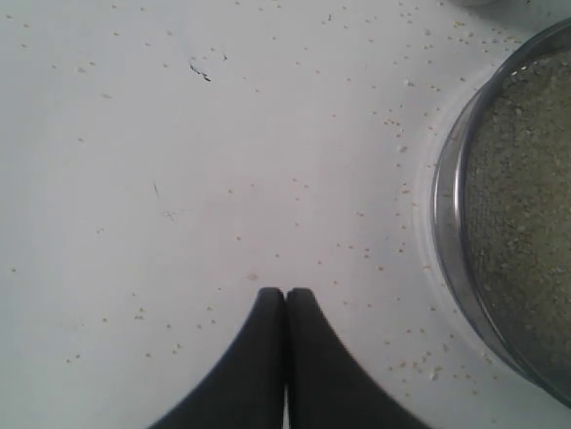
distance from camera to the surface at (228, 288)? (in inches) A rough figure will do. Depth: 10 inches.
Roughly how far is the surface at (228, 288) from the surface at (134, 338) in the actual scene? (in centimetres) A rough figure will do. 5 centimetres or so.
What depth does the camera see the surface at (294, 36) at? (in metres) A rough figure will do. Its depth is about 0.28 metres.
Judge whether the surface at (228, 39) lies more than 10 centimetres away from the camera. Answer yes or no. Yes
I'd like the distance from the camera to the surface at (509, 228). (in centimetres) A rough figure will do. That's 27 centimetres.
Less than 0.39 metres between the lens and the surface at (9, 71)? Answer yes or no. Yes
